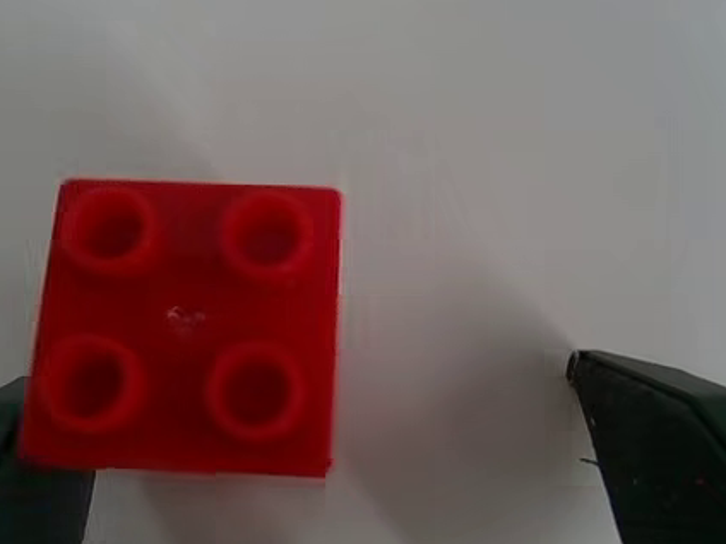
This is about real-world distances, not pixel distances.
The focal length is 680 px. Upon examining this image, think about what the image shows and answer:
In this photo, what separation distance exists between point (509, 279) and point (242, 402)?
0.056 m

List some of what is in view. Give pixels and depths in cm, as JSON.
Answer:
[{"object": "red cube", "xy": [184, 329], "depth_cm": 6.8}]

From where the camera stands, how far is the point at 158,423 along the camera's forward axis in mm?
64

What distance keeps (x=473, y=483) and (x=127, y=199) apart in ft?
0.208

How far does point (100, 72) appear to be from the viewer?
0.109 m

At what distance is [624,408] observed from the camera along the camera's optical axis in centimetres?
8.8

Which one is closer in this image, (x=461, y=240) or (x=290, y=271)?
(x=290, y=271)

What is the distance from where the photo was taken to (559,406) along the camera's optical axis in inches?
4.09

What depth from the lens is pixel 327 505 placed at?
0.097 meters

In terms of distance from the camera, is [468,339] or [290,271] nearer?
[290,271]

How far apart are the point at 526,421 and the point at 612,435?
0.049 feet

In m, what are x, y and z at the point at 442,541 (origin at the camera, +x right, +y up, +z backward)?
(0.012, -0.039, -0.097)

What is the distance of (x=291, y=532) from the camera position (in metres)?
0.095

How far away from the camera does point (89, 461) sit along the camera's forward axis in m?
0.063

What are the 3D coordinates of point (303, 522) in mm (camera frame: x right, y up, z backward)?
(-9, -36, -96)

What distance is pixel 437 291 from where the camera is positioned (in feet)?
0.350

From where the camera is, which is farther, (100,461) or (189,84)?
(189,84)
